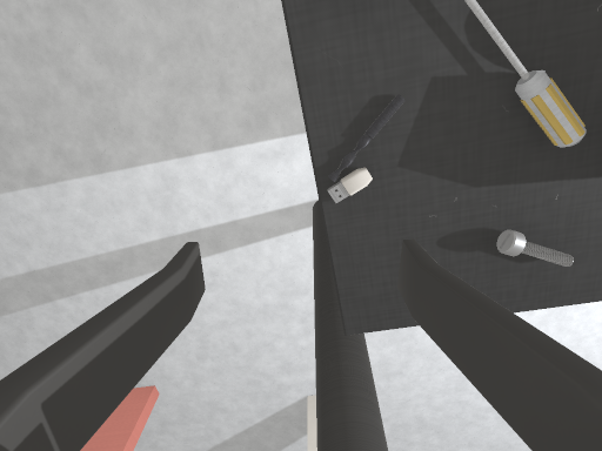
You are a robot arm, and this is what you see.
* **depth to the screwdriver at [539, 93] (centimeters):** 20.5
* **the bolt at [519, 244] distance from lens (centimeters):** 24.8
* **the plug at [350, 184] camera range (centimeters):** 24.2
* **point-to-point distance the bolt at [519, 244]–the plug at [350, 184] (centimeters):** 13.2
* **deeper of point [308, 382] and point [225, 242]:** point [308, 382]
